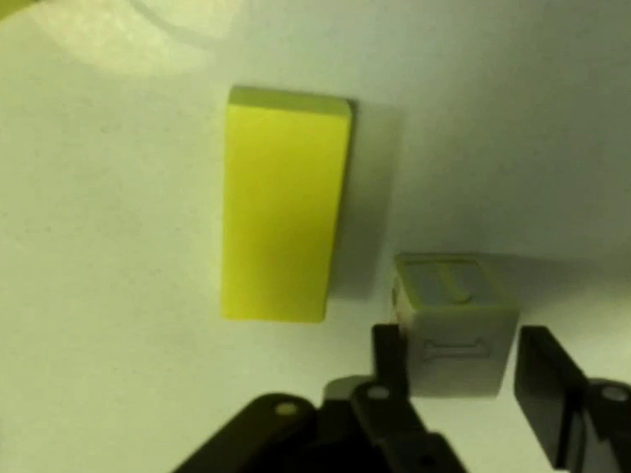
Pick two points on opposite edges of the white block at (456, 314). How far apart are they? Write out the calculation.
Real size ≈ 4.1 cm
Opposite edges: (456, 255), (456, 397)
Apparent size = 397 − 255 = 142 px
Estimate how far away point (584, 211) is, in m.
0.176
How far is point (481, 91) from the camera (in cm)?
15.4
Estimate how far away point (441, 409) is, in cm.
21.6
